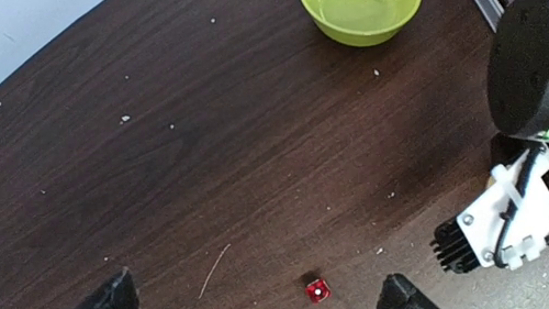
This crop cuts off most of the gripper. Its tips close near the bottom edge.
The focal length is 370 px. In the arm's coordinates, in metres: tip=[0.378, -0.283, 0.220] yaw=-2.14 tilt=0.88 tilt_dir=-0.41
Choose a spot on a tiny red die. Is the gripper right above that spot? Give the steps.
Tiny red die: pixel (317, 289)
Where the gripper would land: (304, 278)
Error right in the picture ≈ 0.011 m
Error up in the picture ≈ -0.010 m
Picture right, in the arm's axes = (cos(yaw), sin(yaw)) = (cos(-2.14), sin(-2.14)) = (-0.539, -0.842)
Picture up, in the arm's axes = (-sin(yaw), cos(yaw)) = (0.842, -0.539)
Move = error right * picture right + error up * picture up = 0.011 * (-0.539, -0.842) + (-0.010) * (0.842, -0.539) = (-0.014, -0.004) m
New position = tip + move = (0.378, -0.283) + (-0.014, -0.004) = (0.364, -0.287) m
Distance to move = sqrt((-0.014)^2 + (-0.004)^2) = 0.015 m
Lined up (within 0.02 m)? 0.015 < 0.02, so yes
